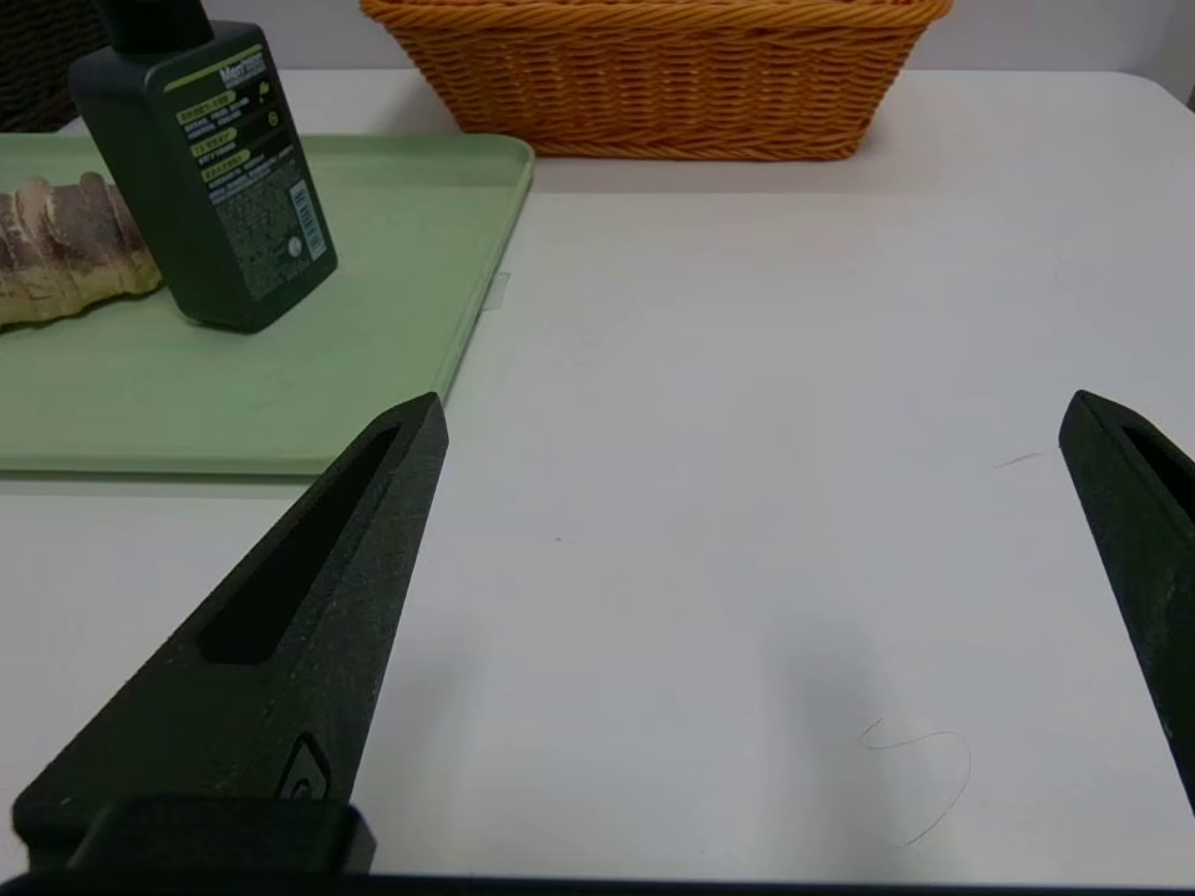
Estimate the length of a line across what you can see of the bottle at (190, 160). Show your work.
Real span ≈ 6.6 cm
Endpoints: (119, 188), (292, 123)
Apparent span = sqrt((292 - 119)^2 + (188 - 123)^2) = 185 px
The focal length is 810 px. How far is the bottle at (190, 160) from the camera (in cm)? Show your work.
Depth = focal length * real span / apparent span = 810 * 6.6 / 185 = 28.9 cm
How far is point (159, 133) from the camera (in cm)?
26.6
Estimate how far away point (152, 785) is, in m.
0.060
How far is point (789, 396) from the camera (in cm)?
29.5
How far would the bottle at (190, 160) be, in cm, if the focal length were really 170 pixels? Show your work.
Depth = focal length * real span / apparent span = 170 * 6.6 / 185 = 6.1 cm
